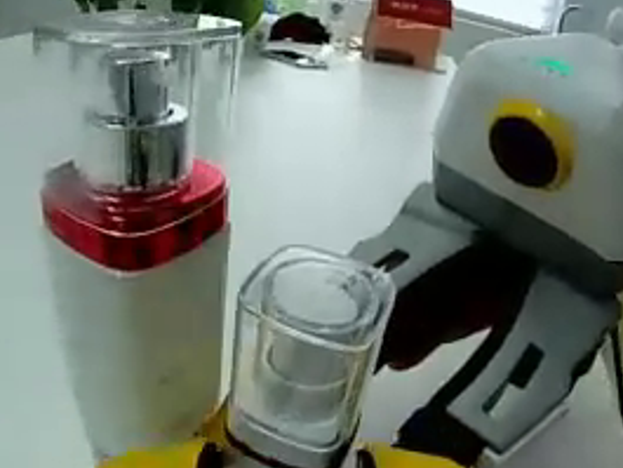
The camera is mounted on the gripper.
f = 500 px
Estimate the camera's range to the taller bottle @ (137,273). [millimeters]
About 99 millimeters.
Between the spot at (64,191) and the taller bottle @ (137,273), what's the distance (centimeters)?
About 2.6 centimeters.
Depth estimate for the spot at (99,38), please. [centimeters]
About 8.2 centimeters.
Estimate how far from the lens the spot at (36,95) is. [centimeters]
About 59.9 centimeters.
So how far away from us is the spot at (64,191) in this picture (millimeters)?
About 101 millimeters.
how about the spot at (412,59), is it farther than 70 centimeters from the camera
Yes.
